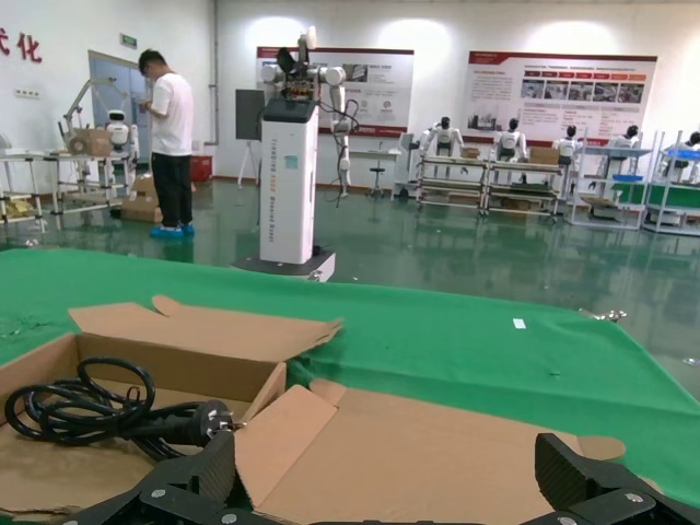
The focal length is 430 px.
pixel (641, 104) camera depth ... 18.6 feet
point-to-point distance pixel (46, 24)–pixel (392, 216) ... 14.6 feet
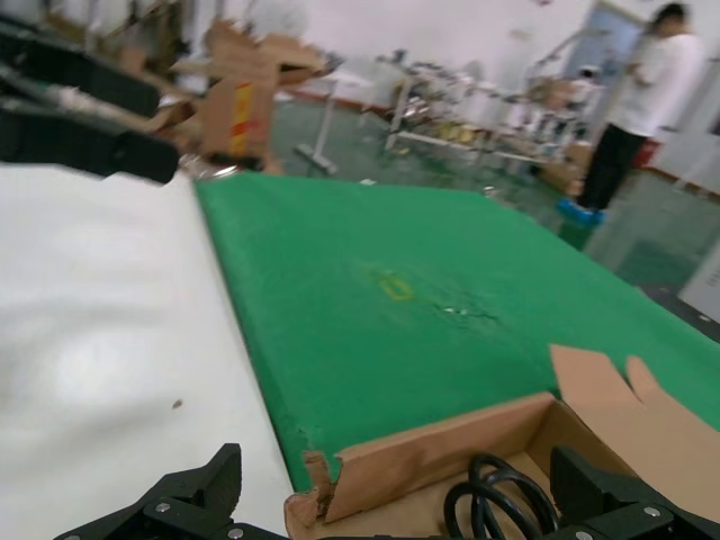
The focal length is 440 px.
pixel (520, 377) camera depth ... 1.3 feet
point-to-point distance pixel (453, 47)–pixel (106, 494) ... 18.0 feet
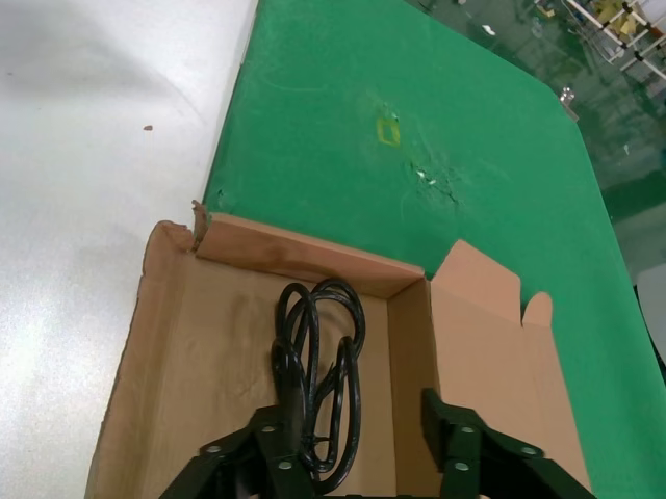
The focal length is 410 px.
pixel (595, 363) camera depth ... 1.6 feet
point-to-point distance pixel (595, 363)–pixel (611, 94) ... 13.2 feet
